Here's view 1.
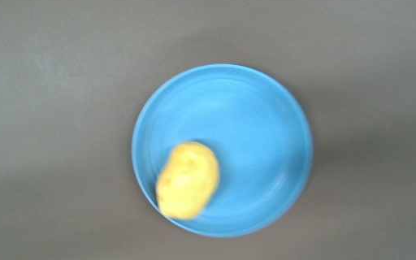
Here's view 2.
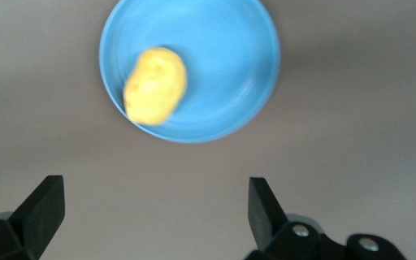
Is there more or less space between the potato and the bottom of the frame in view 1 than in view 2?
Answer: Less
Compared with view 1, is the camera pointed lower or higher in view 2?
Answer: Lower
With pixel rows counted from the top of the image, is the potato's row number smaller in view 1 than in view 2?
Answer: No
